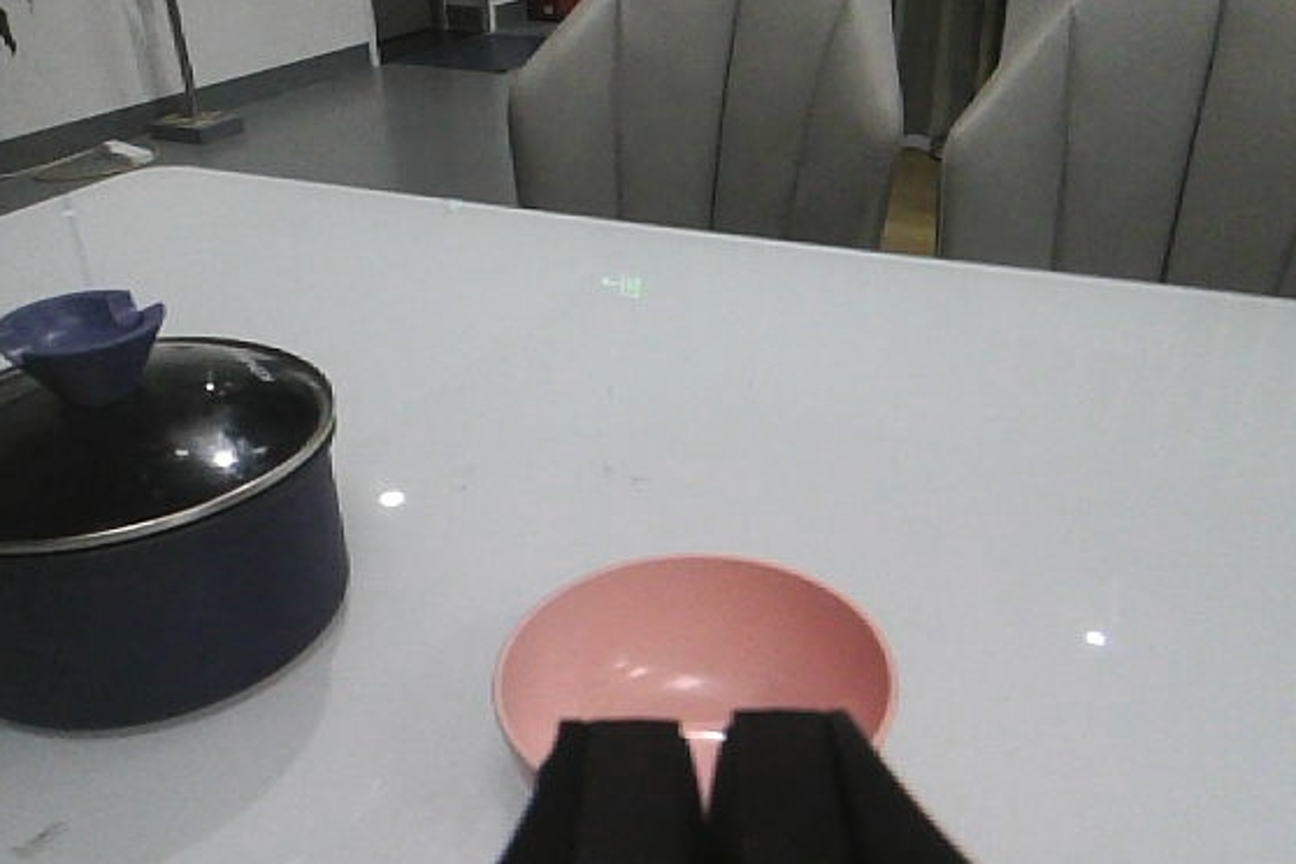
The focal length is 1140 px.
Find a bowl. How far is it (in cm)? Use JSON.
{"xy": [681, 637], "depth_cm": 43.9}
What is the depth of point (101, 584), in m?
0.398
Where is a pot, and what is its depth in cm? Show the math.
Pixel: (145, 556)
Edges: (145, 310), (145, 721)
Size in pixels = 721 - 310 = 411 px
Physical size ~ 15.8 cm
Depth = focal length * physical size / size in pixels = 1140 * 15.8 / 411 = 43.8 cm
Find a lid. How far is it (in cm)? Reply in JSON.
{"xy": [224, 416], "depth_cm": 46.7}
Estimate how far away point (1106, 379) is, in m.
0.705
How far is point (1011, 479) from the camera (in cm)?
60.4
